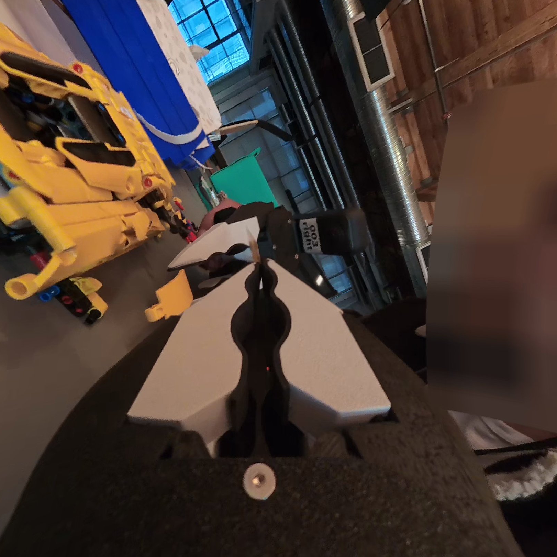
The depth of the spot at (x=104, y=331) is 0.160 meters.
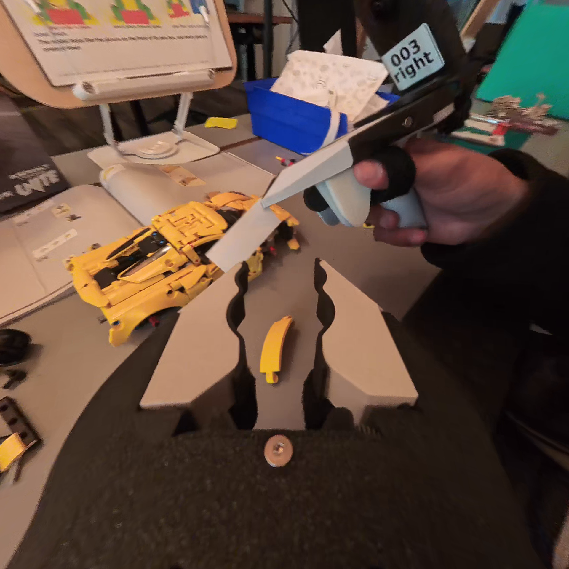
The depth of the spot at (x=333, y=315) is 0.094 meters.
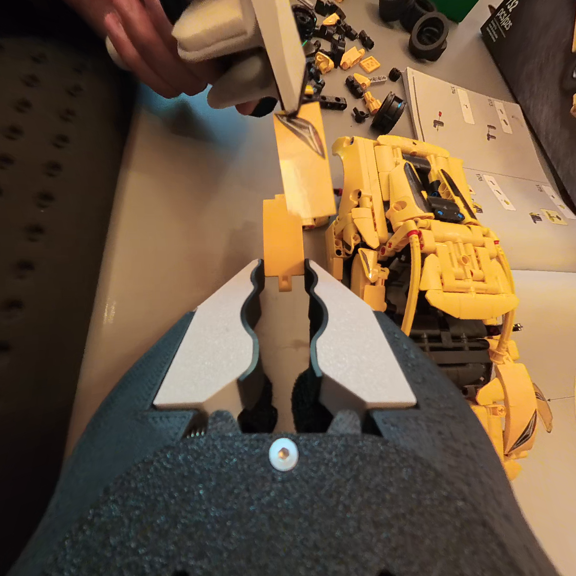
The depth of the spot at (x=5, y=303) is 0.123 meters.
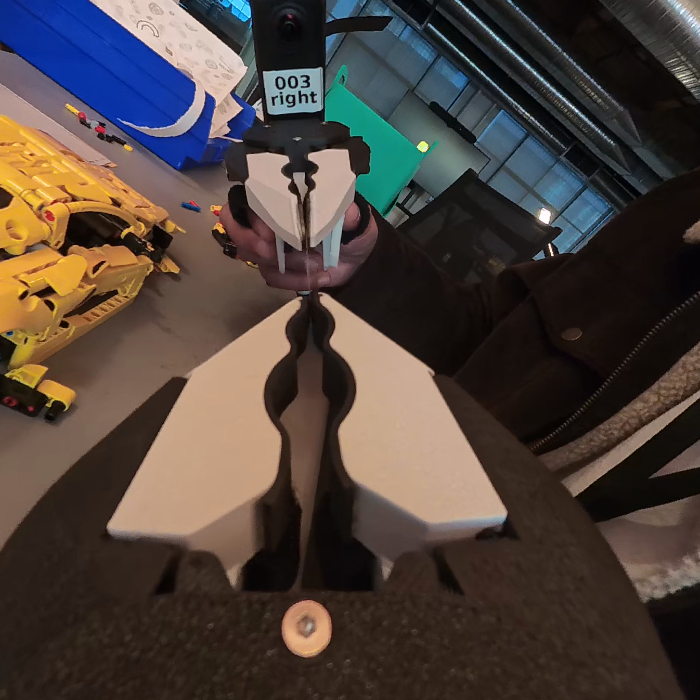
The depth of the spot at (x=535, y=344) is 0.388 meters.
